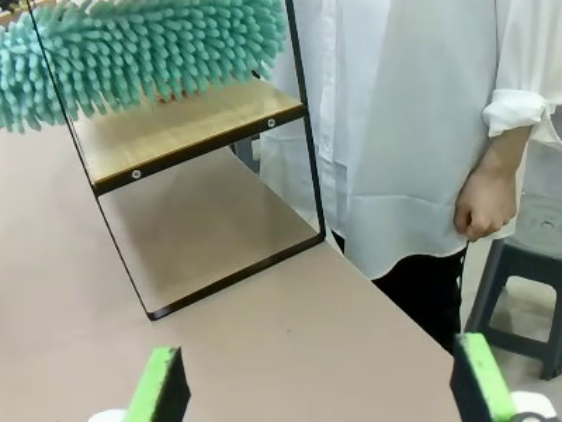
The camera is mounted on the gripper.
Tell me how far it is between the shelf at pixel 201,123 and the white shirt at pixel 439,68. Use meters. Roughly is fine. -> approx. 0.28 m
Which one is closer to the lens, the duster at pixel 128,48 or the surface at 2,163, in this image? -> the duster at pixel 128,48
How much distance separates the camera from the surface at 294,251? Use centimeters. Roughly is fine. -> approx. 54 cm
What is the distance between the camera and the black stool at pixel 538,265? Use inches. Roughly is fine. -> approx. 44 in
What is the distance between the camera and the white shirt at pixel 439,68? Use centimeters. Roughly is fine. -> approx. 54 cm
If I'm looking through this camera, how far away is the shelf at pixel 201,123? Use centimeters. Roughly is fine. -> approx. 46 cm
